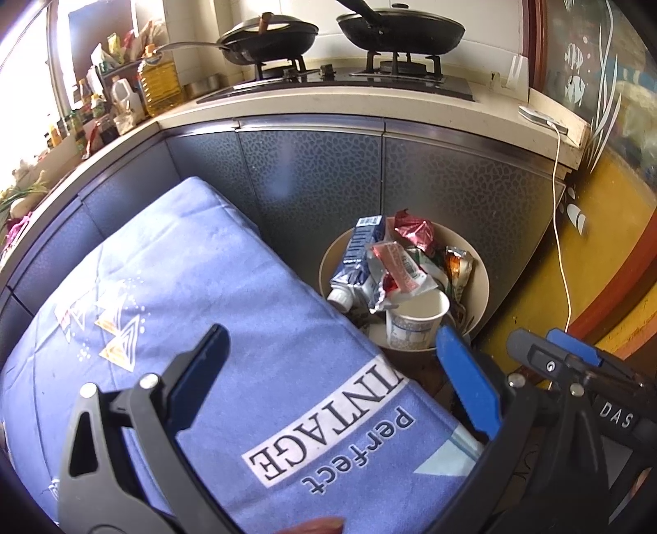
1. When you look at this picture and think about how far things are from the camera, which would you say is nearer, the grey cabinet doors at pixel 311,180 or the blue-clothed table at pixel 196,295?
The blue-clothed table
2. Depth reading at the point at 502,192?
38.9cm
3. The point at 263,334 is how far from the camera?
22.2cm
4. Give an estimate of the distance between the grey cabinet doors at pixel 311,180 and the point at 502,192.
42.8cm
